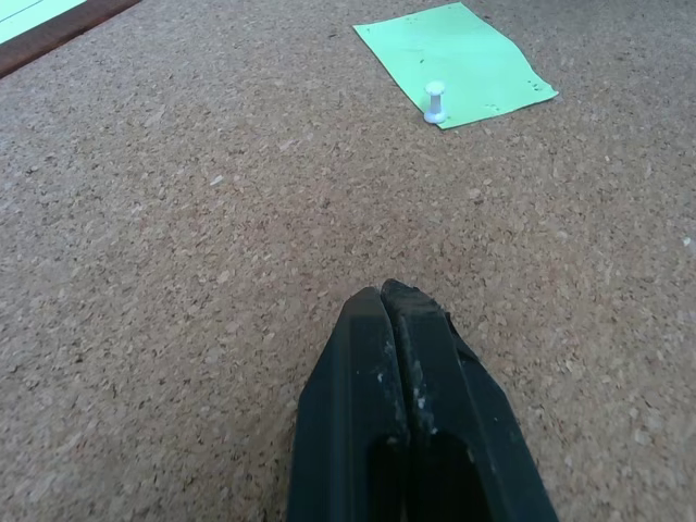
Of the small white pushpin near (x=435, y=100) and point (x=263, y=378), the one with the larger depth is the small white pushpin near (x=435, y=100).
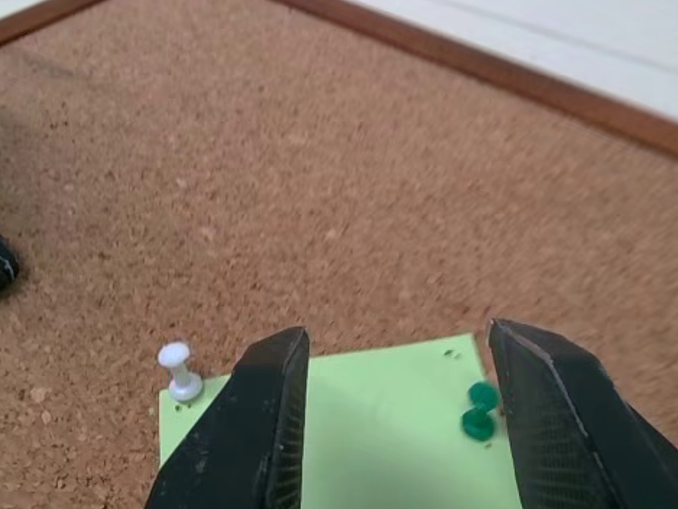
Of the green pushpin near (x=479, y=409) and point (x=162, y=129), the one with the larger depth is point (x=162, y=129).
